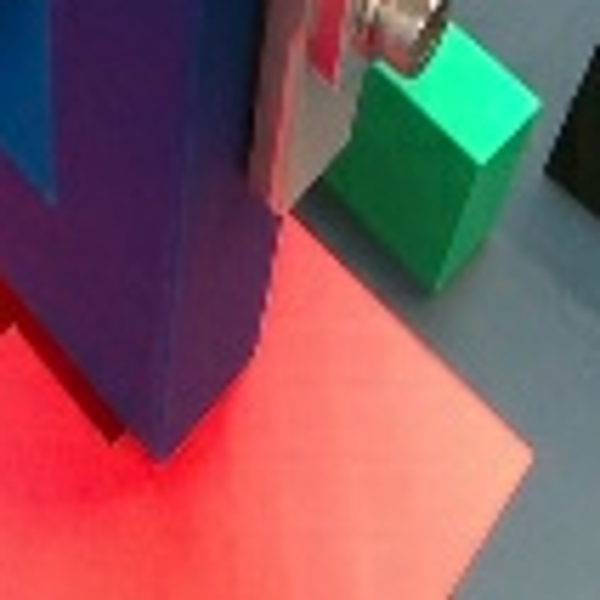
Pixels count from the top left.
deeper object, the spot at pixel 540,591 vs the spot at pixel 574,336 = spot at pixel 574,336
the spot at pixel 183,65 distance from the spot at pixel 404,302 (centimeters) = 16.8
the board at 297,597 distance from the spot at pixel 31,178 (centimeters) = 7.9
